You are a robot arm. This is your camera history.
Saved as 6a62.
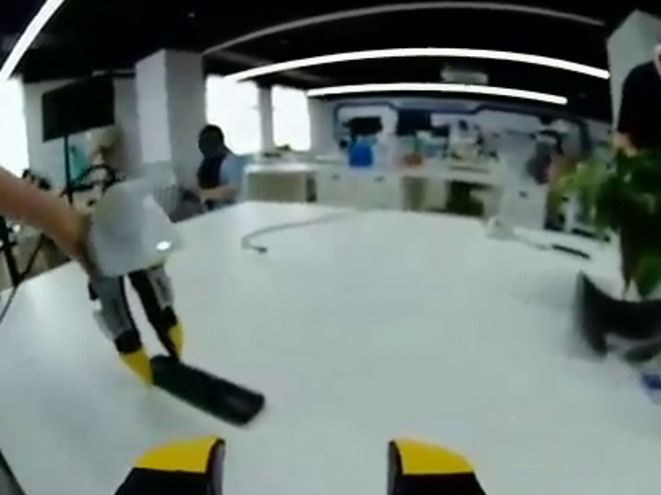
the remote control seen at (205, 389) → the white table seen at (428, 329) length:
11.0 inches.
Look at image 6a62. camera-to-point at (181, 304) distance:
19.5 inches.
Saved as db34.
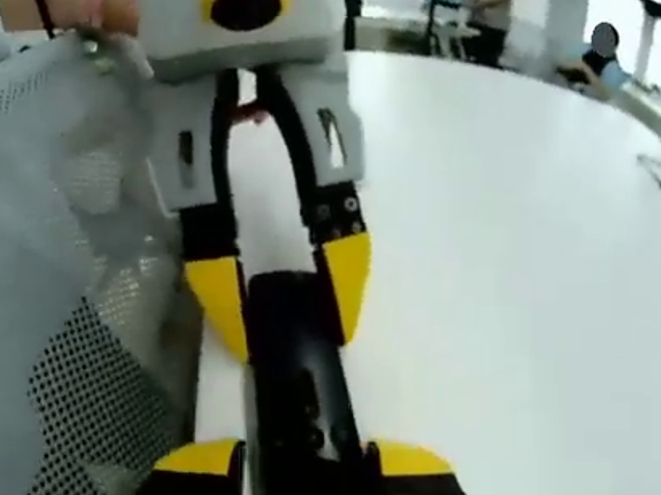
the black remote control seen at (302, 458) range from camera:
3.7 inches.
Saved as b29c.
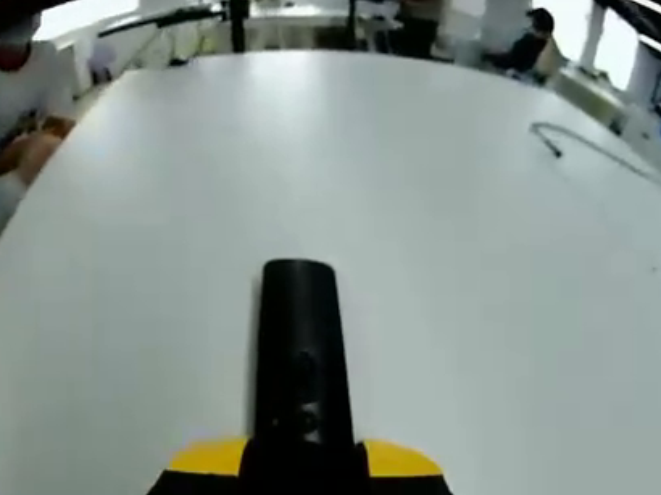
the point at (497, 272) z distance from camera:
8.0 inches.
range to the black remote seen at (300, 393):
4.4 inches.
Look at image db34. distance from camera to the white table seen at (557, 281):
7.3 inches.
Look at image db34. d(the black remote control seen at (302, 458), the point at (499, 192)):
9.7 inches.
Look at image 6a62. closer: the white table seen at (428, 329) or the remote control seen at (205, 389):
The remote control.
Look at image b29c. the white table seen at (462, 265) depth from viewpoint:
8.0 inches.
